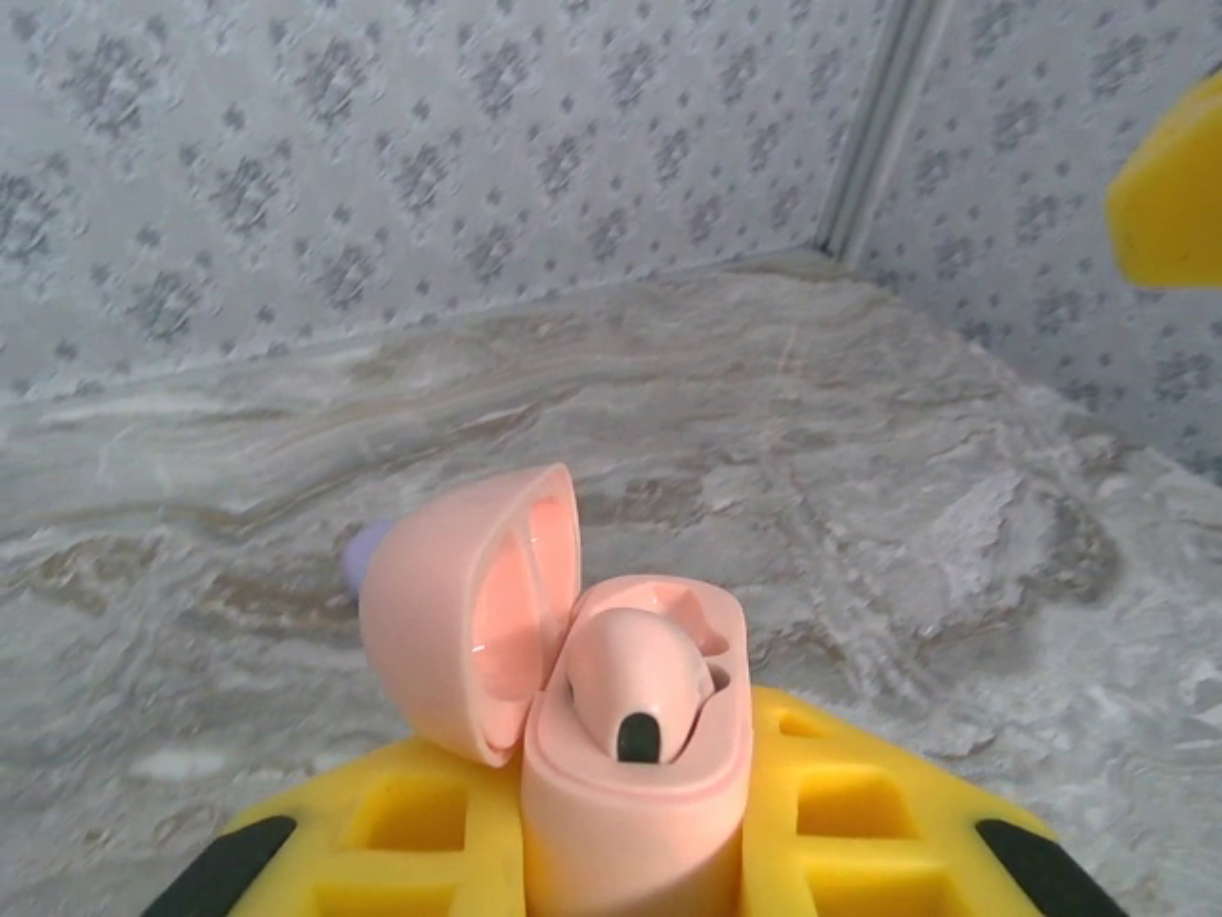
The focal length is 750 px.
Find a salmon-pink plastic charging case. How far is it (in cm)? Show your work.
Pixel: (617, 686)
Edges: (386, 691), (749, 691)
Apparent span = 749 - 386 = 363 px
Real span ≈ 3.4 cm
Distance from the camera = focal length * real span / apparent span = 750 * 3.4 / 363 = 7.0 cm
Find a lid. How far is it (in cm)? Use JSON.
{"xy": [472, 583], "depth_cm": 6.2}
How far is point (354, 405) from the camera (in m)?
0.475
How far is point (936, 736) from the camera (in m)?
0.355
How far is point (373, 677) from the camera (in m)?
0.334
